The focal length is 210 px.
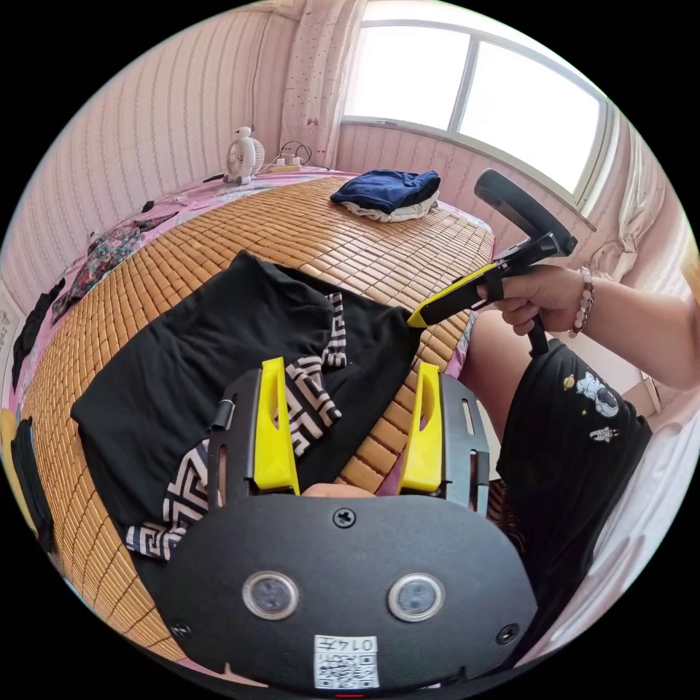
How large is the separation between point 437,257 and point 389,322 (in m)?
0.278

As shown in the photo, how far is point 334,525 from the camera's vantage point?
0.041 metres

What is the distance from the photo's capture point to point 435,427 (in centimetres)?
7.4

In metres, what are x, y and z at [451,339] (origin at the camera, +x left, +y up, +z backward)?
(-0.145, 0.025, -0.286)

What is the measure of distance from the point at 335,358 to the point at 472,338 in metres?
0.255

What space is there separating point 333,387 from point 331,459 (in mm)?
72

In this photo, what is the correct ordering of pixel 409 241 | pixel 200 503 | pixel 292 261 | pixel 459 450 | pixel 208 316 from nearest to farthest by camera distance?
1. pixel 459 450
2. pixel 200 503
3. pixel 208 316
4. pixel 292 261
5. pixel 409 241

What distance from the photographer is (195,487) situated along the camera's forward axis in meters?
0.130

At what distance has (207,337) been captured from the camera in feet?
0.737

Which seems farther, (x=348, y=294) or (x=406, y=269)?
(x=406, y=269)

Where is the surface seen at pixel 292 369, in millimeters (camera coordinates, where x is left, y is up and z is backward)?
(63, -13, -200)

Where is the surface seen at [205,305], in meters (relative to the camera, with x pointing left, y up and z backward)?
(0.205, 0.069, -0.235)

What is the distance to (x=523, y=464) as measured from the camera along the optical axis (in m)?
0.188

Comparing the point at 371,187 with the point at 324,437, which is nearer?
the point at 324,437

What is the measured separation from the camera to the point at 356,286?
1.040ft

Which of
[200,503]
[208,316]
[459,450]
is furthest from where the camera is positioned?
[208,316]

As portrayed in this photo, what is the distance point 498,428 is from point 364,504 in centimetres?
32.6

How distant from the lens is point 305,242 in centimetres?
38.5

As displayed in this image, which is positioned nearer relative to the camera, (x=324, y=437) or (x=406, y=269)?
(x=324, y=437)

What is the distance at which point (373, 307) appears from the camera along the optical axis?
285mm

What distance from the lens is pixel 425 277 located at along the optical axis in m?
0.361

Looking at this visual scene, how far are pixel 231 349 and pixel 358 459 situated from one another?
0.613 feet

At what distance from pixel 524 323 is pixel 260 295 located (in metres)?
0.321
